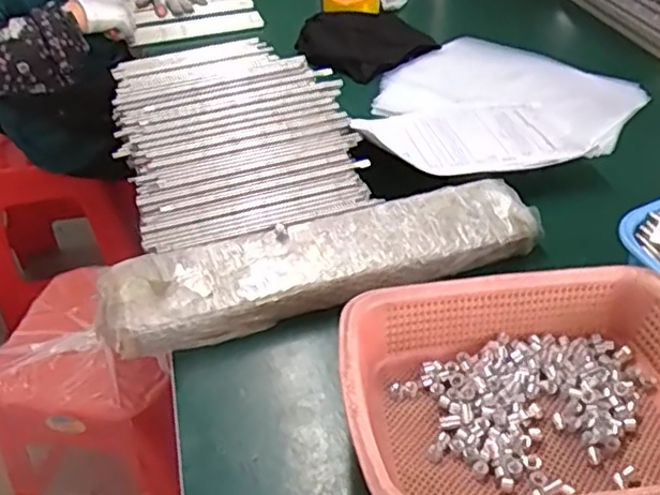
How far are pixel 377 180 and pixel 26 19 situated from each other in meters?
0.593

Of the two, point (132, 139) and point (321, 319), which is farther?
point (132, 139)

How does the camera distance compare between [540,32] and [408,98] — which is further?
[540,32]

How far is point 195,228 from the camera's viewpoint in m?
0.710

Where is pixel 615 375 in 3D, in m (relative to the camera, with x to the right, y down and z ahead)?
(0.244, 0.110, 0.579)

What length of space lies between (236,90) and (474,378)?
472 millimetres

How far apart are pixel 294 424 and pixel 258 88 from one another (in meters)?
0.450

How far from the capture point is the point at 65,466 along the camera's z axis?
963mm

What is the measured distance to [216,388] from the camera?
609 mm

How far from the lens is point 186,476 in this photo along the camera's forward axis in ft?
1.734

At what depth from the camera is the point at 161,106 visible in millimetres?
815

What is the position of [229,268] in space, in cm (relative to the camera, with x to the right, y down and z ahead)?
(-10.0, 2.1, 67.3)

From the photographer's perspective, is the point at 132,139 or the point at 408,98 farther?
the point at 408,98

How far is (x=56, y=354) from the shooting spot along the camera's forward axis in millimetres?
957

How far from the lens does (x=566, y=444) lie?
0.538m

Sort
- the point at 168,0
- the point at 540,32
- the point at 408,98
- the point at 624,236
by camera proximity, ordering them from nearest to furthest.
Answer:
the point at 624,236 → the point at 408,98 → the point at 168,0 → the point at 540,32

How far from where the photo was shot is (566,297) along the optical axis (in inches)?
23.69

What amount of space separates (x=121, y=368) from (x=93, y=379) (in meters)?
0.040

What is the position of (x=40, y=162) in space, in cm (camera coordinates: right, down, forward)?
(-56.4, -16.5, 131.0)

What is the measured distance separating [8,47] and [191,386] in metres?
0.657

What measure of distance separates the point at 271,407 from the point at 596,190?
0.535m

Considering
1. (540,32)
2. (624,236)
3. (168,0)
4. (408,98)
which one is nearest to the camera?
(624,236)

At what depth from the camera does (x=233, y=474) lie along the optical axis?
53.4 centimetres
